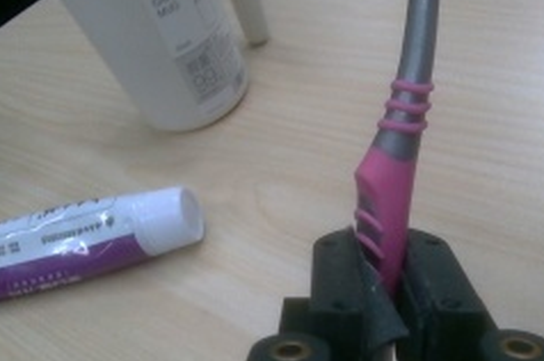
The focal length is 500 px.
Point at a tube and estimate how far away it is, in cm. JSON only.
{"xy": [67, 243], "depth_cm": 21.9}
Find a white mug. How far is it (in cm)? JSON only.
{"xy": [147, 10], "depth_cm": 22.8}
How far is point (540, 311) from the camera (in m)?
0.174
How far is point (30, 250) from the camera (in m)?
0.221
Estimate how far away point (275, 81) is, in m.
0.299
